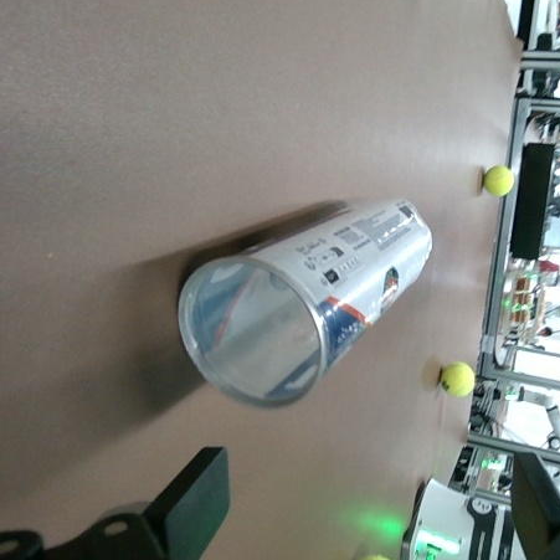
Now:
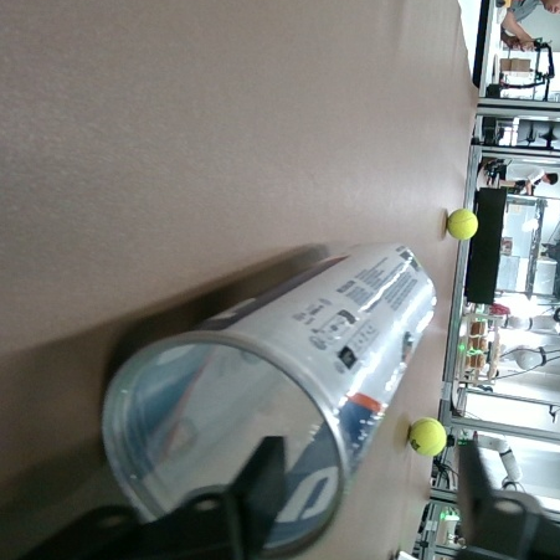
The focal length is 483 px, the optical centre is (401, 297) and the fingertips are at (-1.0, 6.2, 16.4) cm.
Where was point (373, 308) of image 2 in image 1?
[360, 247]
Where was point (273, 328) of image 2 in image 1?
[281, 255]
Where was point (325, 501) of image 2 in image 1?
[304, 379]
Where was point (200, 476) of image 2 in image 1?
[240, 357]
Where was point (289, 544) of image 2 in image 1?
[276, 401]
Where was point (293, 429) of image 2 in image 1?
[302, 332]
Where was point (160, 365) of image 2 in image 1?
[215, 282]
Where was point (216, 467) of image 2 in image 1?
[250, 353]
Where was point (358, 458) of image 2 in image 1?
[337, 351]
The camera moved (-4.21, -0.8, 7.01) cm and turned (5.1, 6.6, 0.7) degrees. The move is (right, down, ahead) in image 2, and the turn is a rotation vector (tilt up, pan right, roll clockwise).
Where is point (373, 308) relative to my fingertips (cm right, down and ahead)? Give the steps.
Same point in image 1: (360, 247)
Lens distortion: small
Without the rotation = (360, 247) rotated by (-5.1, -6.6, -0.7) degrees = (303, 291)
Parallax in x = 303 - 373 = -70 px
Pixels from centre = 303 - 401 = -98 px
Depth = (focal length * move right - pixels from centre * move ahead) / parallax = (483 * (-4.21) - (-98) * 7.01) / (-70) = (-2033.43 - (-686.98)) / (-70) = -1346.45 / (-70) = 19.2 cm
Right of the camera = (x - centre x) * depth / focal length = (373 - 401) * 19.2 / 483 = -1.1 cm
Down from the camera = (y - centre y) * depth / focal length = (308 - 297) * 19.2 / 483 = 0.4 cm
From the fingertips = (right, down, depth) - fingertips = (-1.1, 0.4, 19.2) - (-1.0, 6.2, 16.4) = (-0.1, -5.8, 2.8) cm
Between the fingers? no
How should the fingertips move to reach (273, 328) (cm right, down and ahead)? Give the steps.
Same point in image 1: (281, 255)
Lens distortion: small
Without the rotation = (281, 255) rotated by (-5.1, -6.6, -0.7) degrees = (220, 299)
Parallax in x = 220 - 273 = -53 px
Pixels from centre = 220 - 401 = -181 px
Depth = (focal length * move right - pixels from centre * move ahead) / parallax = (483 * (-4.21) - (-181) * 7.01) / (-53) = (-2033.43 - (-1268.81)) / (-53) = -764.62 / (-53) = 14.4 cm
Right of the camera = (x - centre x) * depth / focal length = (273 - 401) * 14.4 / 483 = -3.8 cm
Down from the camera = (y - centre y) * depth / focal length = (328 - 297) * 14.4 / 483 = 0.9 cm
From the fingertips = (right, down, depth) - fingertips = (-3.8, 0.9, 14.4) - (-1.0, 6.2, 16.4) = (-2.8, -5.3, -2.0) cm
Between the fingers? no
